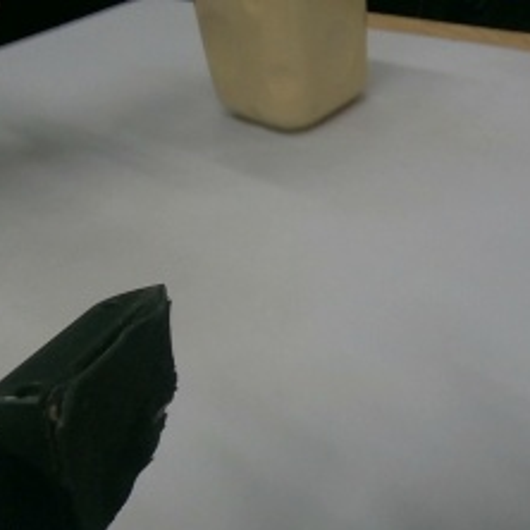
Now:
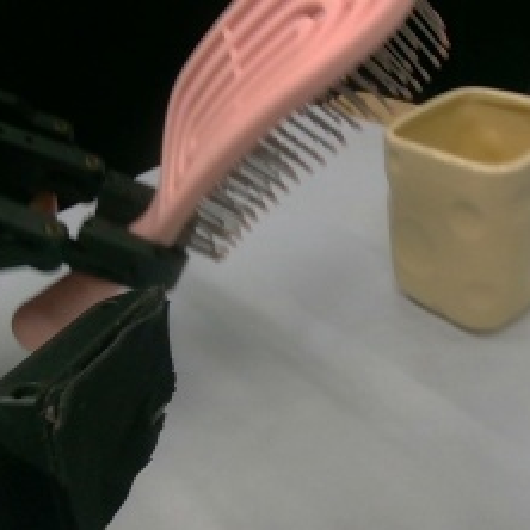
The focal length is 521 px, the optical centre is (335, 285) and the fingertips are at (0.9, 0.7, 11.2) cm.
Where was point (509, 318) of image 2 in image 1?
[319, 118]
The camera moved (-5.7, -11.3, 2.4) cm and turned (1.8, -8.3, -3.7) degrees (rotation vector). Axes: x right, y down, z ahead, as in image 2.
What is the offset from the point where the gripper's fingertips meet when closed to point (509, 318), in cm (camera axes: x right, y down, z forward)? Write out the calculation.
In image 1: (319, 118)
Lens distortion: small
Without the rotation = (319, 118) rotated by (-1.8, 8.3, 3.7) degrees = (405, 136)
Shift in y = 136 - 318 = -182 px
Pixels from centre = 136 - 285 = -149 px
Depth = (focal length · move down - pixels from centre · move ahead) / shift = (521 · (-11.3) - (-149) · 2.4) / (-182) = (-5887.3 - (-357.6)) / (-182) = -5529.7 / (-182) = 30.4 cm
Right of the camera = (x - centre x) · depth / focal length = (509 - 335) · 30.4 / 521 = 10.2 cm
Down from the camera = (y - centre y) · depth / focal length = (318 - 285) · 30.4 / 521 = 1.9 cm
Offset = (right, down, depth) - fingertips = (10.2, 1.9, 30.4) - (0.9, 0.7, 11.2) = (9.3, 1.2, 19.2) cm
Between the fingers? no
